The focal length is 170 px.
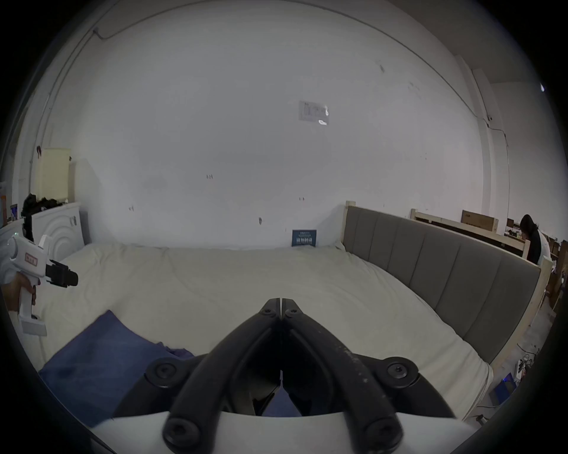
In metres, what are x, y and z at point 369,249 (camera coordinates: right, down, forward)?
(0.463, 0.118, 0.828)

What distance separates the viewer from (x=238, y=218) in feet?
3.51

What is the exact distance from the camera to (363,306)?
1.646 feet

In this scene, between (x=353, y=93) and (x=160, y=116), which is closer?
(x=160, y=116)

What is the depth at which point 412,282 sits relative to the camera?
0.52m

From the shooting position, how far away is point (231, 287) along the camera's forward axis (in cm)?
60.9

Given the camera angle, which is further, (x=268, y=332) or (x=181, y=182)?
(x=181, y=182)

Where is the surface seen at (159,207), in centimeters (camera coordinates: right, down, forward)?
(-85.0, -13.3, 93.4)

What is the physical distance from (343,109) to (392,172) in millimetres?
677

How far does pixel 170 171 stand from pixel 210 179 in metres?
0.29

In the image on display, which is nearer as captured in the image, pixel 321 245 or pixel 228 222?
pixel 228 222

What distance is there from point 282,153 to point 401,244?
87.2 centimetres

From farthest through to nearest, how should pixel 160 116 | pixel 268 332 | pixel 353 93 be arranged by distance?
pixel 353 93, pixel 160 116, pixel 268 332

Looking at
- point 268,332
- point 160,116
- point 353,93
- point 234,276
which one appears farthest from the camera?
point 353,93

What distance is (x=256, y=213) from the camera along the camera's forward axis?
3.566ft

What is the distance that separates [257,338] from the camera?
0.214 feet

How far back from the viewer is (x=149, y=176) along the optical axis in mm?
875

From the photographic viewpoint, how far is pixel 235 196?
103.6 cm

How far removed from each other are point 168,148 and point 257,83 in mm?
758

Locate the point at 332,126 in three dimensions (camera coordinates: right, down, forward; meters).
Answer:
(0.348, -0.735, 1.051)

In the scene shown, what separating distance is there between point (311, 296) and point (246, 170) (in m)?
0.82

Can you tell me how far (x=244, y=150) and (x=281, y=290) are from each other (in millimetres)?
856

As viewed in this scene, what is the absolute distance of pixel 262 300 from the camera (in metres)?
0.55
